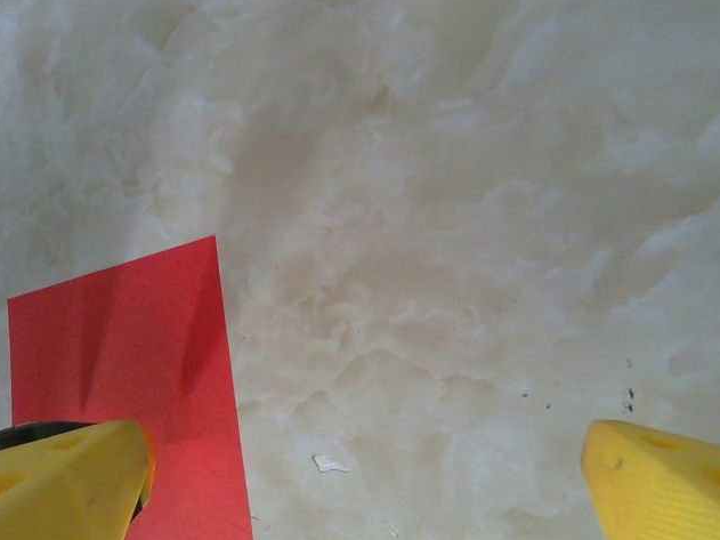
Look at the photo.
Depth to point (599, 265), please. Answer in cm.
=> 14.6 cm
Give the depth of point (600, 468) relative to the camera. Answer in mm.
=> 87 mm
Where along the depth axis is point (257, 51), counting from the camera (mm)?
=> 216 mm
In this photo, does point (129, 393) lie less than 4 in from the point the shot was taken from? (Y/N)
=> N
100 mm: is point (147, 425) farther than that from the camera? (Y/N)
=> Y
